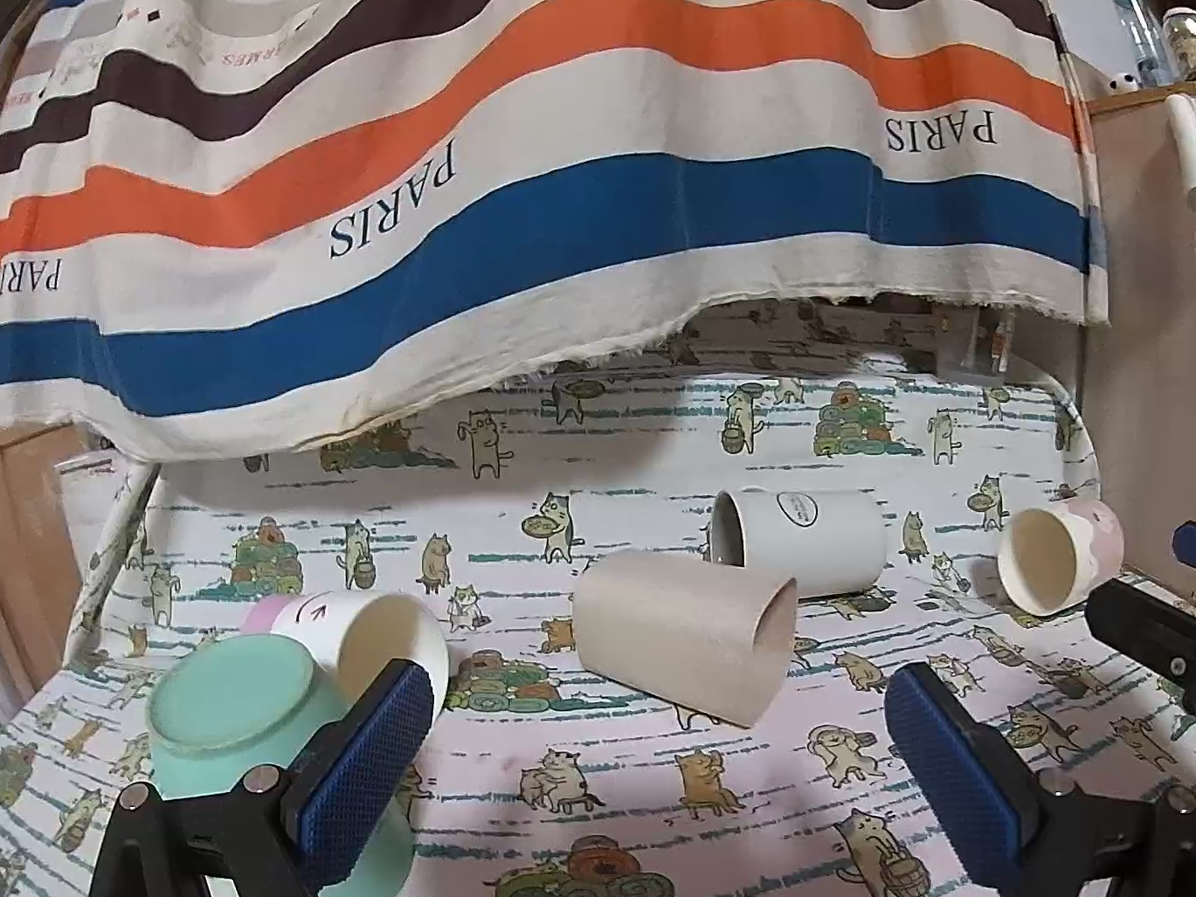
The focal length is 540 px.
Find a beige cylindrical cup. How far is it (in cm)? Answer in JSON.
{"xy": [689, 632], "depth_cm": 23.9}
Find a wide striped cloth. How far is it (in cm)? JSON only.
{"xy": [306, 182], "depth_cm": 28.0}
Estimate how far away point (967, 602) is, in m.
0.37
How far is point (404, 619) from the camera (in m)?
0.25
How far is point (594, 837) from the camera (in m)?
0.18
